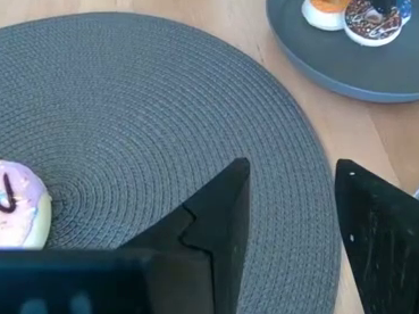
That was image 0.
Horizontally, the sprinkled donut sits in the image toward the right.
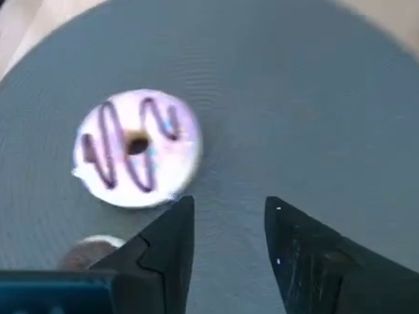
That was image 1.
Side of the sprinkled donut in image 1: left.
